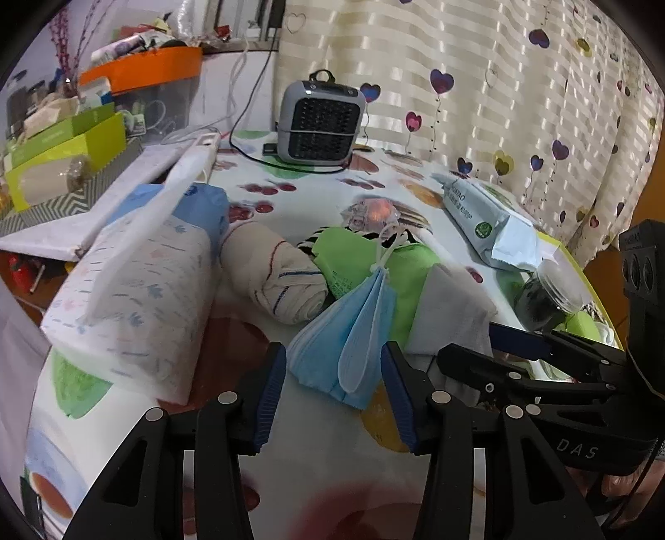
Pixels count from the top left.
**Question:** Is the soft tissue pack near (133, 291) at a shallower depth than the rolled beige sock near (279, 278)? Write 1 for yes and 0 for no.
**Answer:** 1

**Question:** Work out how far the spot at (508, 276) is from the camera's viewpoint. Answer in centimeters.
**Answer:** approximately 27.0 cm

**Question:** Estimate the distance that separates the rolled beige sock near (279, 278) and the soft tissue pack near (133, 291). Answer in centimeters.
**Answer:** approximately 8.1 cm

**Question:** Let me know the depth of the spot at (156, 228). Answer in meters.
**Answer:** approximately 0.114 m

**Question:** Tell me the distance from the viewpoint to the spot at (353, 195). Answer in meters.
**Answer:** approximately 0.319 m

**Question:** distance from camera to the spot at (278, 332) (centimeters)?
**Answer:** approximately 16.8 cm

